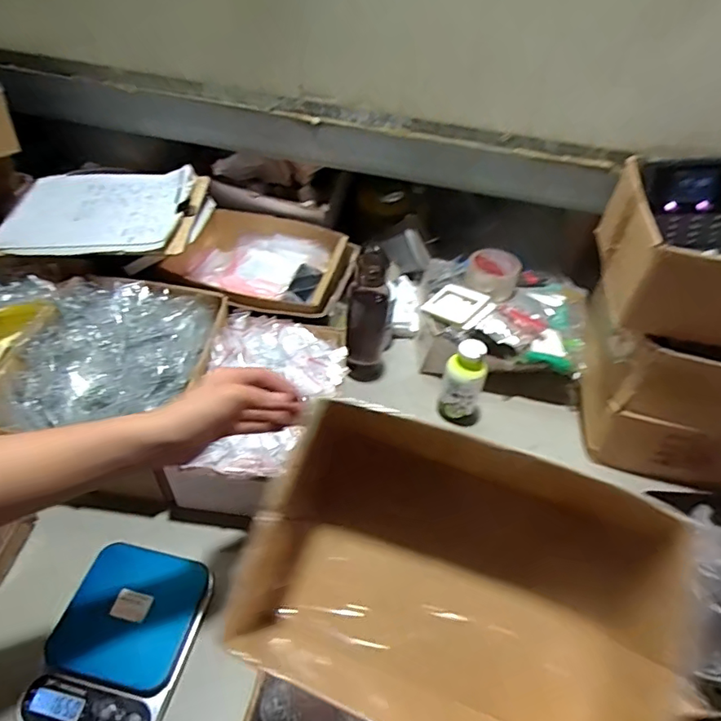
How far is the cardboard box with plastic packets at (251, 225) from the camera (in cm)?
96.1
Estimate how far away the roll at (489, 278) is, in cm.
94.3
